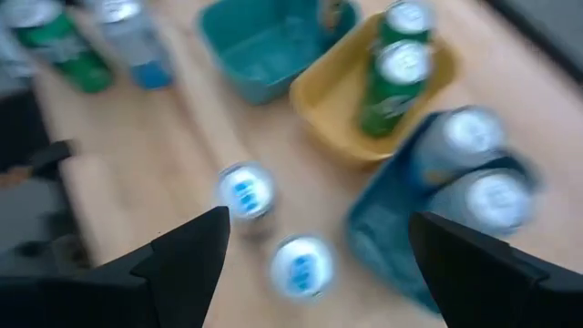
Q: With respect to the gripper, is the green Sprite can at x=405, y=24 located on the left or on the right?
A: right
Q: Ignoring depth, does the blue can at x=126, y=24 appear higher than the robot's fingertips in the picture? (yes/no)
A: yes
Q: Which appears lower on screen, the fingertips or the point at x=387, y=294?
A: the point at x=387, y=294
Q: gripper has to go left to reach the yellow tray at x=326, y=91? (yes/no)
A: no
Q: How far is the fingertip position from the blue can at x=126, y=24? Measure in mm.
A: 349 millimeters
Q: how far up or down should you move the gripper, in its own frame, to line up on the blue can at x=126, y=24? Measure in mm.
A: up by 90 millimeters
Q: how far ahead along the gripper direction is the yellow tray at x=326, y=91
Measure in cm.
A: 34.4 centimeters
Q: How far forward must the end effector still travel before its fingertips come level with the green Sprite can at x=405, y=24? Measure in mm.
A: 266 millimeters
